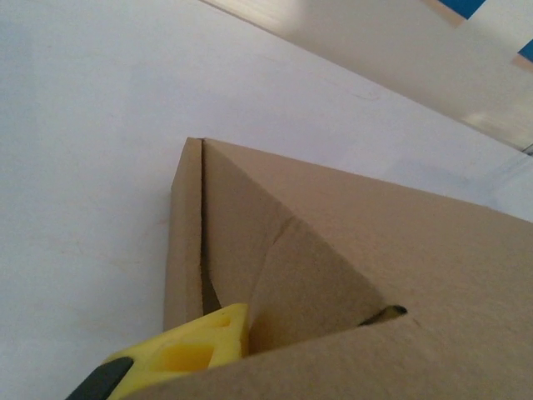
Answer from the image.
What's the planar correction from the current tool axis to the cardboard seen at (322, 247), in millimeters? A rough figure will do.
right by 12 millimeters / up by 28 millimeters
